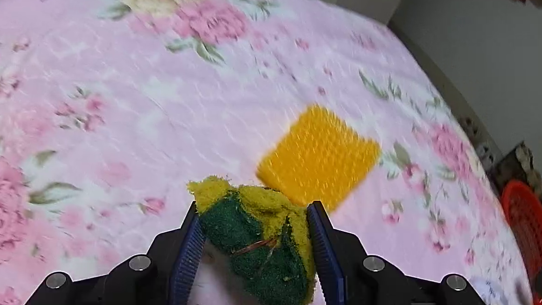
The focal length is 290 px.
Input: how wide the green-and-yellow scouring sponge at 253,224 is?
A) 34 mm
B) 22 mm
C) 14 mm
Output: A) 34 mm
